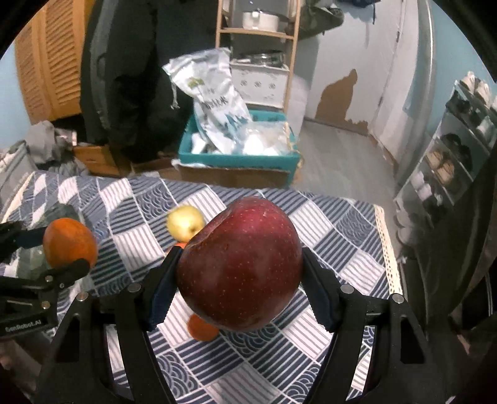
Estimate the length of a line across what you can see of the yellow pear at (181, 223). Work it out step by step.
Physical size ≈ 5.8 cm
Endpoints: (170, 234), (197, 209)
Apparent size = √((197 - 170)² + (234 - 209)²) = 37 px
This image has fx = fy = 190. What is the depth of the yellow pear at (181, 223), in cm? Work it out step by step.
Depth = focal length × physical size / apparent size = 190 × 5.8 / 37 = 29.8 cm
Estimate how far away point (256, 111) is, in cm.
66.4
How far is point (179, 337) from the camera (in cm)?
21.9
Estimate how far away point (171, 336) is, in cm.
21.8
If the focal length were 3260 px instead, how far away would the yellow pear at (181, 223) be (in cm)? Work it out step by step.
Depth = focal length × physical size / apparent size = 3260 × 5.8 / 37 = 511.0 cm
